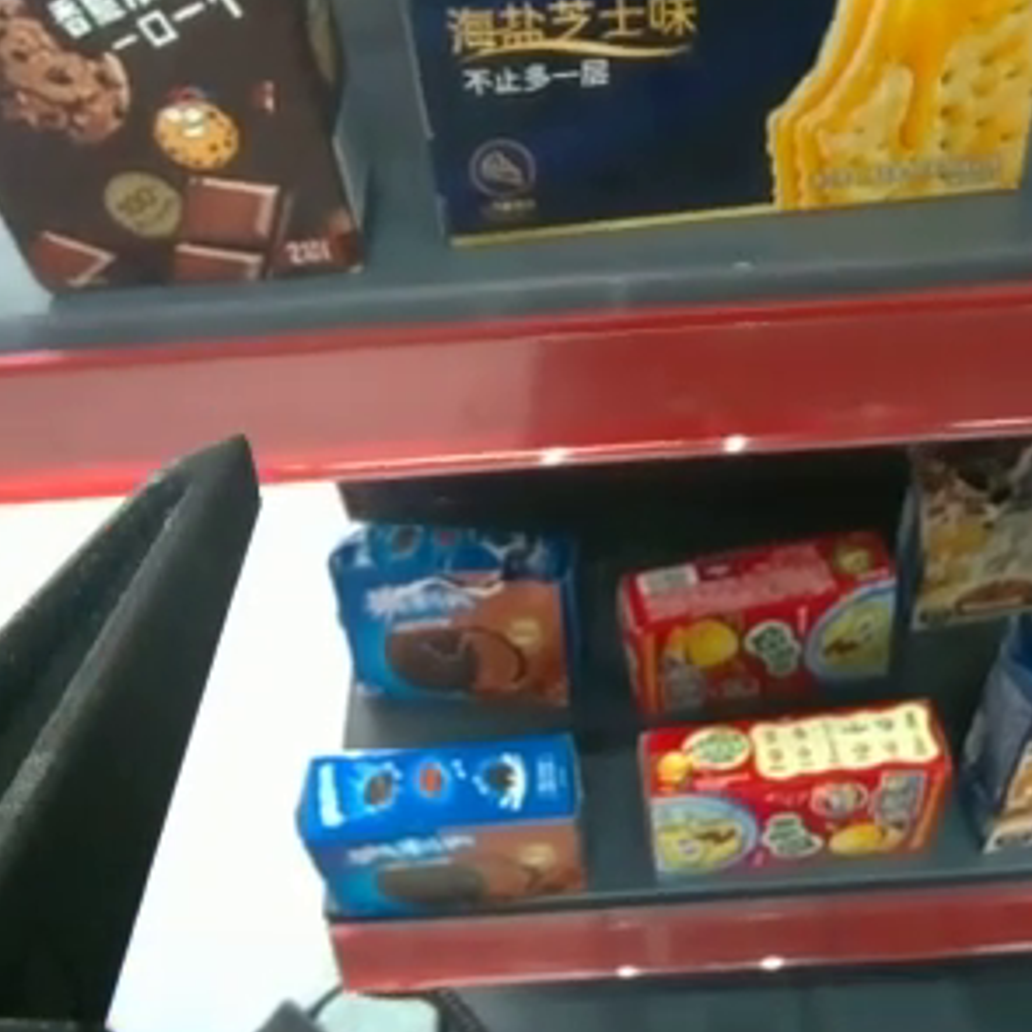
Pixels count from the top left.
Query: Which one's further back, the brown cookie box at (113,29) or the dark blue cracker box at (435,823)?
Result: dark blue cracker box
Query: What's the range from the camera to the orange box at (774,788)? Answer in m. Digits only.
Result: 0.531
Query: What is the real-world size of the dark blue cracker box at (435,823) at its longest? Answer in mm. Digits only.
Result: 125
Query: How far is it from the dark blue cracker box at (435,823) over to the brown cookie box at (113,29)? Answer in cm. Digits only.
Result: 36.5
